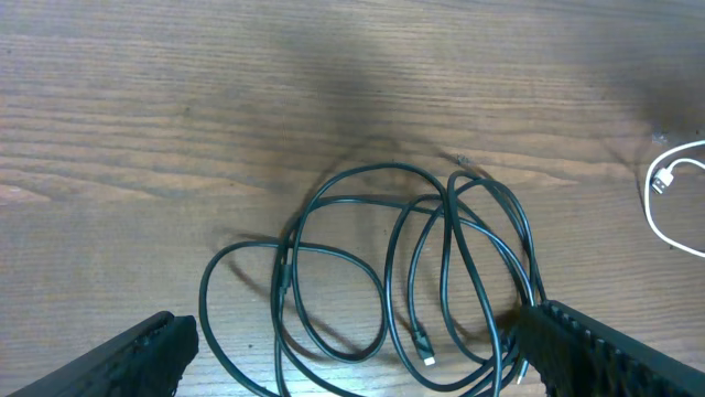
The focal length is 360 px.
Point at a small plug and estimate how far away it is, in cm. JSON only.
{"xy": [422, 342], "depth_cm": 27.9}
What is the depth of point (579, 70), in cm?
37.2
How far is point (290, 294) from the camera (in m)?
0.276
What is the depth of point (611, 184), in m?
0.344
